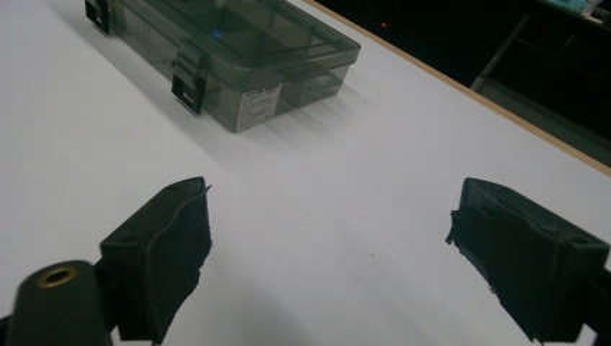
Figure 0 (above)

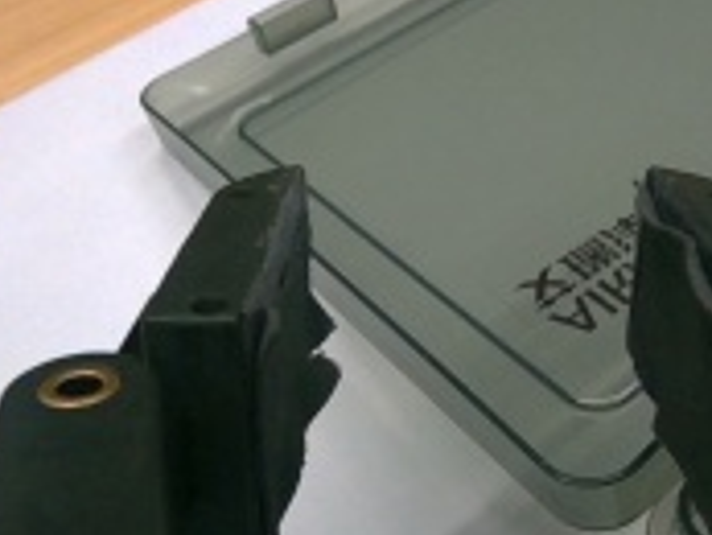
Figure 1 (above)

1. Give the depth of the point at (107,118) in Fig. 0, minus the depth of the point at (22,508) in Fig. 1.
0.120 m
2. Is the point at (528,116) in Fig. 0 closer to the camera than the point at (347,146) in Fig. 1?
no
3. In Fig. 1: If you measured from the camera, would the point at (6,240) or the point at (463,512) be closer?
the point at (463,512)
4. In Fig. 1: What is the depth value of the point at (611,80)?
0.182 m
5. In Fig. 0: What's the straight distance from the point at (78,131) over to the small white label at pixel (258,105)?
0.101 m
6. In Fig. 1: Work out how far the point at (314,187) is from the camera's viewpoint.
0.176 m
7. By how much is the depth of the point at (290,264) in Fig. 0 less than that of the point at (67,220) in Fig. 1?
0.044 m
